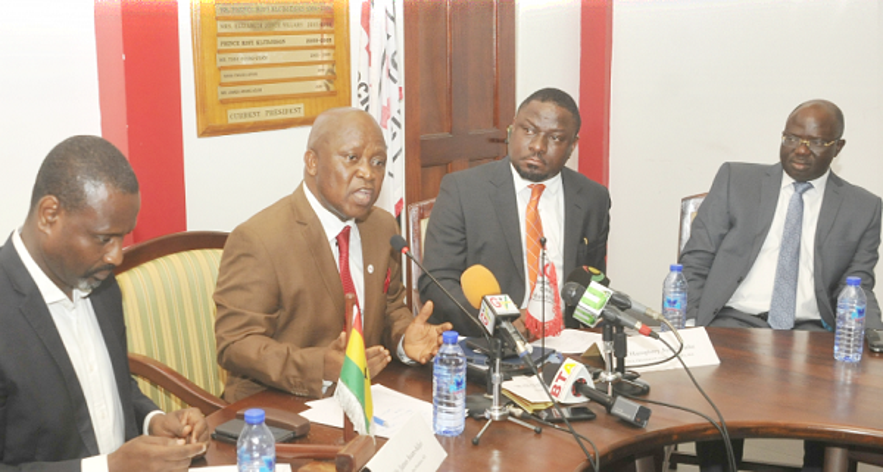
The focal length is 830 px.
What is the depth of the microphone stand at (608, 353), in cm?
233.6
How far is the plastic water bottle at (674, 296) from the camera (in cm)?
305.3
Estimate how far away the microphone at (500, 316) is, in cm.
209.4
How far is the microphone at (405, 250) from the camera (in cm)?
216.8
